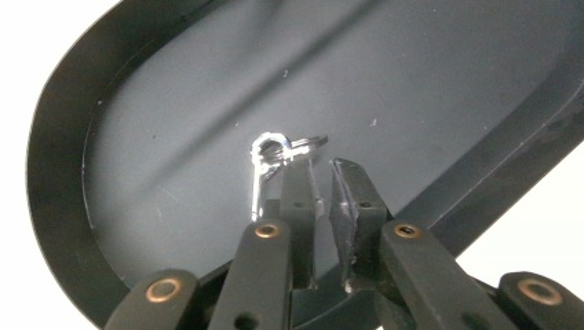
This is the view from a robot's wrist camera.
The surface at x=384, y=125 lies at roughly 14.5 centimeters from the camera.
Between the surface at x=376, y=204 and the surface at x=182, y=180, the nearer to the camera turns out to be the surface at x=376, y=204.
The clip at x=266, y=171 lies at roughly 13.8 centimeters from the camera.
In camera coordinates, the surface at x=305, y=184 has a depth of 9.0 centimeters.
The camera sees the surface at x=150, y=171 at a depth of 13.3 centimeters.
From the viewpoint of this photo, the surface at x=485, y=110 is 15.1 centimeters away.
The distance from the clip at x=266, y=171 to the surface at x=485, y=110 is 11.5 centimeters.
